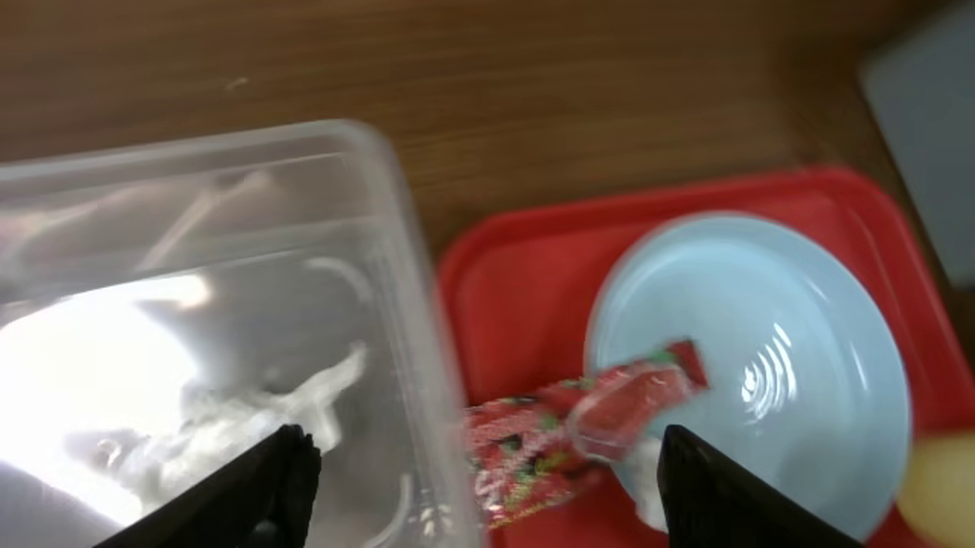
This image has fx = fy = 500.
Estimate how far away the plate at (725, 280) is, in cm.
27.2
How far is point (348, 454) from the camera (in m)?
0.242
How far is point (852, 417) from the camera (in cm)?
27.7
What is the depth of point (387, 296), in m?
0.258
